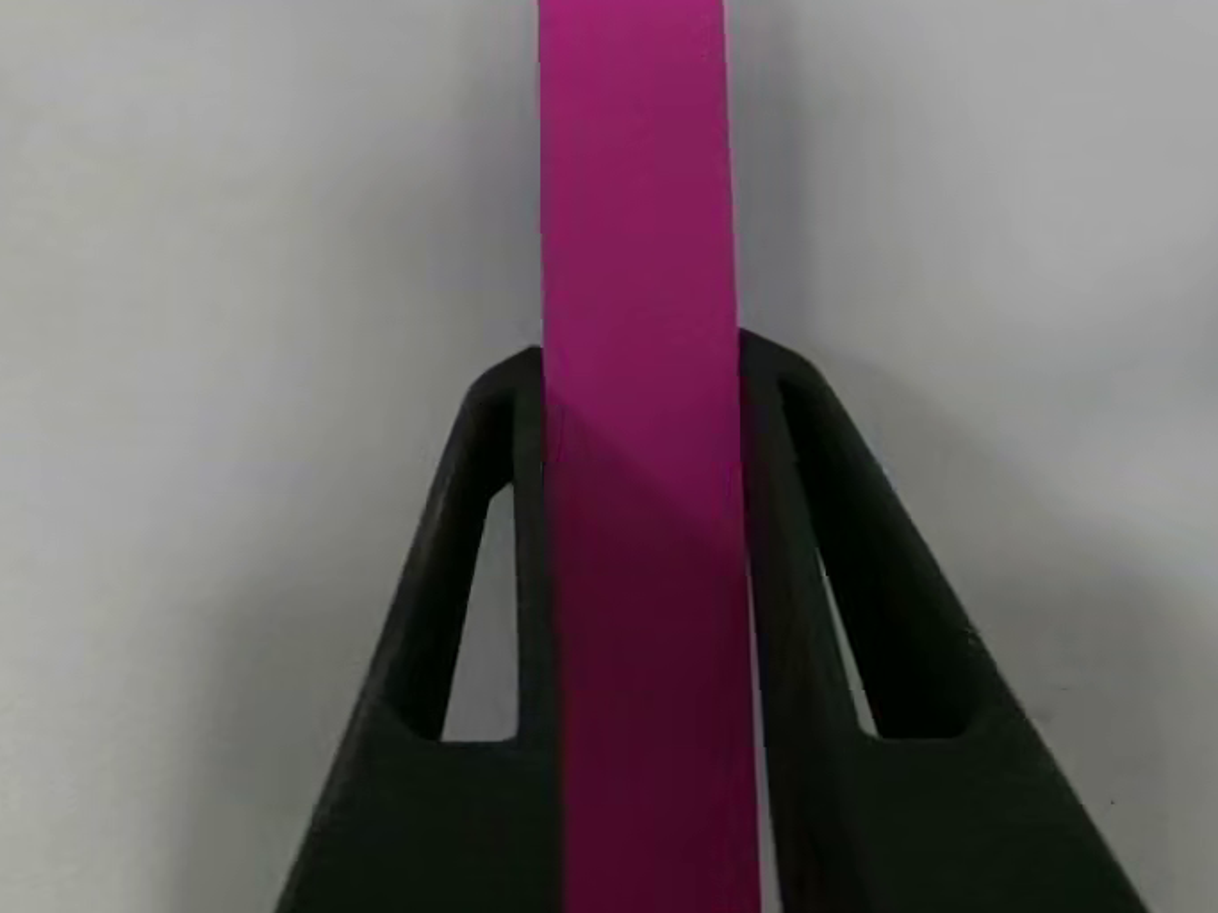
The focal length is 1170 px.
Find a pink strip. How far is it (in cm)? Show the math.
Pixel: (639, 305)
Endpoints: (548, 389), (738, 382)
Apparent size = sqrt((738 - 548)**2 + (389 - 382)**2) = 190 px
Real size ~ 1.9 cm
Depth = focal length * real size / apparent size = 1170 * 1.9 / 190 = 11.7 cm
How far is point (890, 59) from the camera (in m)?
0.138
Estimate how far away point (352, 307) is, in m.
0.130
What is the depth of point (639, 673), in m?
0.115
